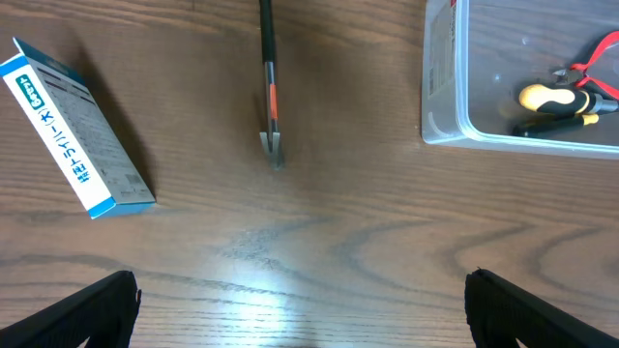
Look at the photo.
Work out how far the gripper fingertips are from the box located at (x=48, y=88). Tell me briefly.
=> About 26.2 cm from the box located at (x=48, y=88).
